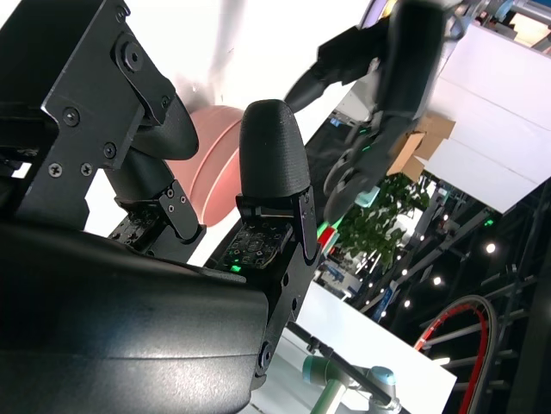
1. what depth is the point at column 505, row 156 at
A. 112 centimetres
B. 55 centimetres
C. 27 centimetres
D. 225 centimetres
D. 225 centimetres
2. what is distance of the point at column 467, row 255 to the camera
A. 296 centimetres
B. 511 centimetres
B. 511 centimetres
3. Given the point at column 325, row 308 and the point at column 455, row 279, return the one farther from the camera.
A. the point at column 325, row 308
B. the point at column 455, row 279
B. the point at column 455, row 279
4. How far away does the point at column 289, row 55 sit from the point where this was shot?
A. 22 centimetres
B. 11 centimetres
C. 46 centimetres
C. 46 centimetres
